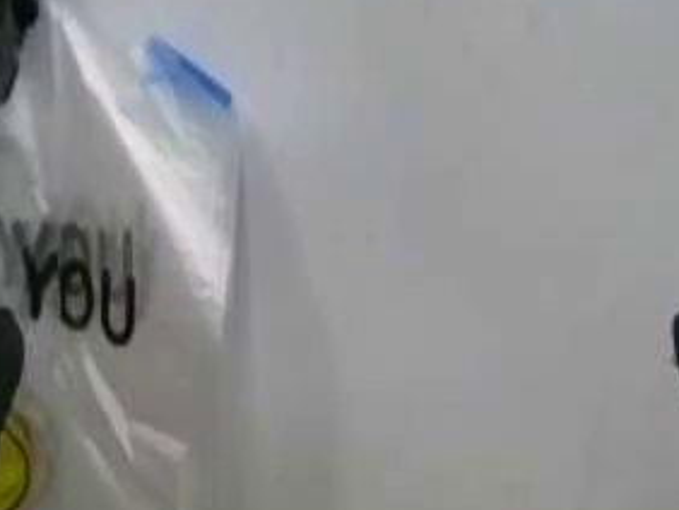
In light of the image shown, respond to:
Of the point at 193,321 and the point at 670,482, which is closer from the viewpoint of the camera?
the point at 193,321

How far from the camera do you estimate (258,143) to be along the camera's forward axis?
18.02 inches

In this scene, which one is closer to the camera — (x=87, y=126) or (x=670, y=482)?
(x=87, y=126)

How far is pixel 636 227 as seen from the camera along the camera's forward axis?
0.479 meters

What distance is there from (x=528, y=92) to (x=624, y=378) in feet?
0.467

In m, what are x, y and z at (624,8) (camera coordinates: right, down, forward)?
(0.161, -0.104, 0.469)

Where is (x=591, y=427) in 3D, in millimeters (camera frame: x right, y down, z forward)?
(152, 79, 486)

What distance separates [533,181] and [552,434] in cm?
11.6

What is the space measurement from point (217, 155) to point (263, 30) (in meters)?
0.071

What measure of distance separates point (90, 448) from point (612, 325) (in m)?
0.310

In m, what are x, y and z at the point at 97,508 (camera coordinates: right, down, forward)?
(-0.134, 0.105, 0.416)

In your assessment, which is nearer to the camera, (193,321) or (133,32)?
(193,321)

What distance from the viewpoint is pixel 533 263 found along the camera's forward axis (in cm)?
47.6

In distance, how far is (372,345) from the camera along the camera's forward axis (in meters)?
0.472

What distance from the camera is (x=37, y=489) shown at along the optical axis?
0.425 metres

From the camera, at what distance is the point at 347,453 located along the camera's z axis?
476mm

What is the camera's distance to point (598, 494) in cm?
49.0

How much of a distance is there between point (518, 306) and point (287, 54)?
0.579ft

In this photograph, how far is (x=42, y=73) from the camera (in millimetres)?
418

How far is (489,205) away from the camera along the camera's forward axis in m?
0.471

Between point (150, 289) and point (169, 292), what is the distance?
0.038 ft
